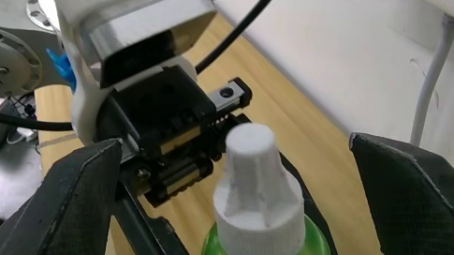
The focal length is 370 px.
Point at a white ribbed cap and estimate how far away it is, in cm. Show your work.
Position in the image: (257, 199)
Edges: (215, 200), (300, 192)
Apparent size = √((300 − 215)² + (200 − 192)²) = 85 px
Real size ≈ 2.6 cm
Depth = focal length × real size ÷ apparent size = 370 × 2.6 ÷ 85 = 11.3 cm
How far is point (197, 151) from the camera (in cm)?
16.5
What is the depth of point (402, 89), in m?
0.288
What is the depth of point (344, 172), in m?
0.330
